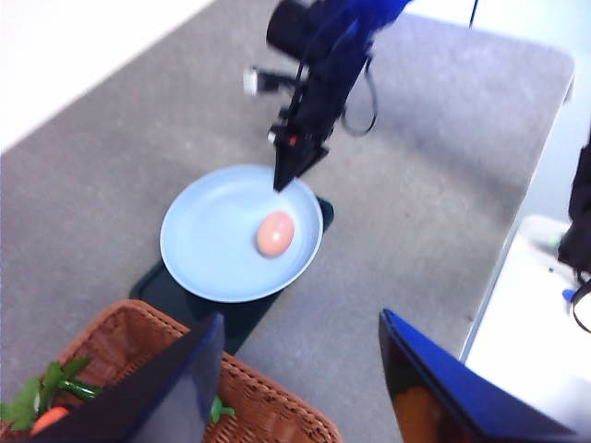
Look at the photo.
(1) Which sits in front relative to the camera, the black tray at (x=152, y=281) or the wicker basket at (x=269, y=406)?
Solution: The closer one is the wicker basket.
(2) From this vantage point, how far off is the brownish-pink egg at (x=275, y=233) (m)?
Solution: That's 0.550 metres.
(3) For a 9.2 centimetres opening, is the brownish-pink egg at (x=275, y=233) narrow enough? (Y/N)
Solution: Y.
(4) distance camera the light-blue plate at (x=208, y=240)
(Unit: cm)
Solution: It's 58.7 centimetres away.
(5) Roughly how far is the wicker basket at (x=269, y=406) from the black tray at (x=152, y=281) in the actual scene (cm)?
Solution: Estimated: 24.3 centimetres.
